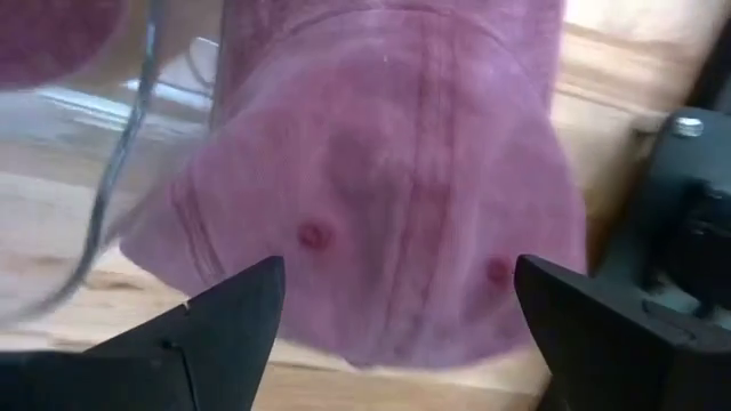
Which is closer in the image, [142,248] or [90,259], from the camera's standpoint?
[142,248]

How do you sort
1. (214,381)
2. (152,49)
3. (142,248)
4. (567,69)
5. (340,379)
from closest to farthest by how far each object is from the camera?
1. (214,381)
2. (142,248)
3. (152,49)
4. (567,69)
5. (340,379)

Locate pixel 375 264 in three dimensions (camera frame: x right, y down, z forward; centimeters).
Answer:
(0.1, 2.2, 14.0)

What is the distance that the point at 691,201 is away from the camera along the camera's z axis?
0.614ft

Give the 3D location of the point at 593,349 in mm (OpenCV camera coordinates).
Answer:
(45, 29, 75)

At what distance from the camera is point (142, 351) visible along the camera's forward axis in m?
0.055

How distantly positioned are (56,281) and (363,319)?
17.8 cm

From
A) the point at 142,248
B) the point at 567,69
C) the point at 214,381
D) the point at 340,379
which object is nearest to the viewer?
the point at 214,381

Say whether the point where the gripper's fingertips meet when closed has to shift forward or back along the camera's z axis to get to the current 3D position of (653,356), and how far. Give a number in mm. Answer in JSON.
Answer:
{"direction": "back", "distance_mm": 48}

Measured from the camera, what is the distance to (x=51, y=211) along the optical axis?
7.34 inches

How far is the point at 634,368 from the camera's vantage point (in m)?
0.065

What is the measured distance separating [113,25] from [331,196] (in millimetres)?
130

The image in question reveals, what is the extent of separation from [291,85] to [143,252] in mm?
80

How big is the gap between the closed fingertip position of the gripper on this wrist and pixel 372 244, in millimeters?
31

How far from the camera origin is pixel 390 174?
0.135 meters

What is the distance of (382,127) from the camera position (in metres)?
0.133

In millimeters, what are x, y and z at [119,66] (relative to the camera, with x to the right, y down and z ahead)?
(-117, -65, 168)

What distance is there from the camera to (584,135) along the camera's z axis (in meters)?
0.207

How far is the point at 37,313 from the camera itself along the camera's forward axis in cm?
20.4

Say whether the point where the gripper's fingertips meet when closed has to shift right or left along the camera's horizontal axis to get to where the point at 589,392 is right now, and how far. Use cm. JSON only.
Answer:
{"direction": "right", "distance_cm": 3.5}

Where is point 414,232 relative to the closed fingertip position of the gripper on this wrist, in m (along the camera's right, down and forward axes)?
(0.005, -0.009, 0.029)

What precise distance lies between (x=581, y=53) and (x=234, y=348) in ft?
0.700

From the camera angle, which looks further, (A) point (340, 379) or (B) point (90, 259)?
(A) point (340, 379)

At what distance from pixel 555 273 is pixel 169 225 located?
0.121 m

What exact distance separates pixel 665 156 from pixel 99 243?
1.050ft

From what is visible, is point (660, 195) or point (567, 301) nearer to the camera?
point (567, 301)

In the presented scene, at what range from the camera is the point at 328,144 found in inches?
5.18
